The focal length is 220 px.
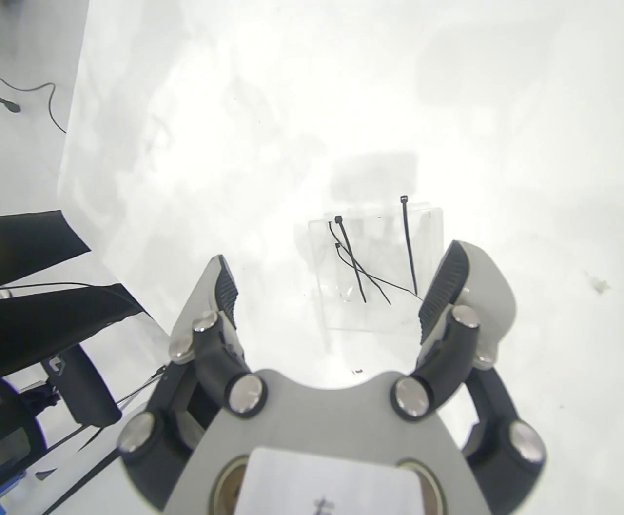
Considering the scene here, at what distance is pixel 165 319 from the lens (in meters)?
0.311

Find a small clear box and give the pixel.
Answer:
(380,312)

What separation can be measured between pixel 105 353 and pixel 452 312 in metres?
2.688

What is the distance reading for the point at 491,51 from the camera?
140mm

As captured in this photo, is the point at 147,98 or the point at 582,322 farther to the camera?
the point at 147,98

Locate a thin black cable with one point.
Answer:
[27,90]

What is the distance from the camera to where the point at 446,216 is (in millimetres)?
170

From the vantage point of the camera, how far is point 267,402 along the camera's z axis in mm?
57

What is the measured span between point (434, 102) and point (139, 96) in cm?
29.7

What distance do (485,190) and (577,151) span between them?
0.172ft

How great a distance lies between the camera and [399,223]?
0.183 metres

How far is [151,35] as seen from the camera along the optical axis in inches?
8.42

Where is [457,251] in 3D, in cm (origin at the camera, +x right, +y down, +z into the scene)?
(5.5, 0.5, 9.4)

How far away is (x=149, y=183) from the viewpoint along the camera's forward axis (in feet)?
0.851

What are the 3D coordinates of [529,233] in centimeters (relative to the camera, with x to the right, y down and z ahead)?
(14.3, -0.5, 15.6)

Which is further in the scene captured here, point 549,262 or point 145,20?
point 145,20

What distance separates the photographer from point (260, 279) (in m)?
0.241

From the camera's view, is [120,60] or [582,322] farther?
[120,60]

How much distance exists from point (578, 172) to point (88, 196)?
1.720ft
